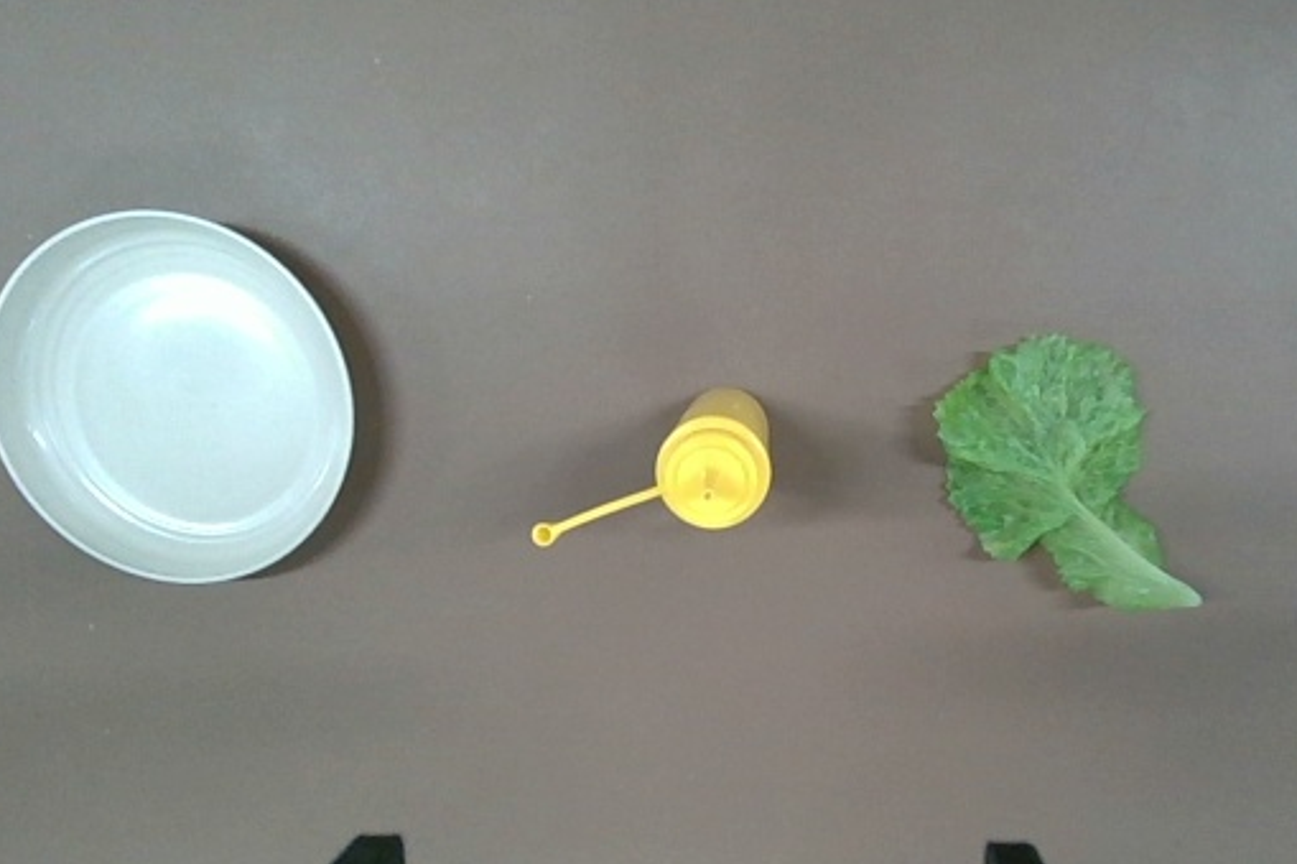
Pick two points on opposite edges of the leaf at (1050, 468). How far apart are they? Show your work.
True size ≈ 14.0 cm
Edge pixels: (1014, 345), (1086, 590)
Size in pixels = √((1086 - 1014)² + (590 - 345)²) = 255 px
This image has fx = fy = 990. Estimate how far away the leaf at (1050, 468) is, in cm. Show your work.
Depth = focal length × true size / size in pixels = 990 × 14.0 / 255 = 54.4 cm
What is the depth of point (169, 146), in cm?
52.0
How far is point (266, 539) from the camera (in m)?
0.547
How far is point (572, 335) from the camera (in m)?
0.538
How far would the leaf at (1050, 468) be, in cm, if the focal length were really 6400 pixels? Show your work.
Depth = focal length × true size / size in pixels = 6400 × 14.0 / 255 = 351.4 cm
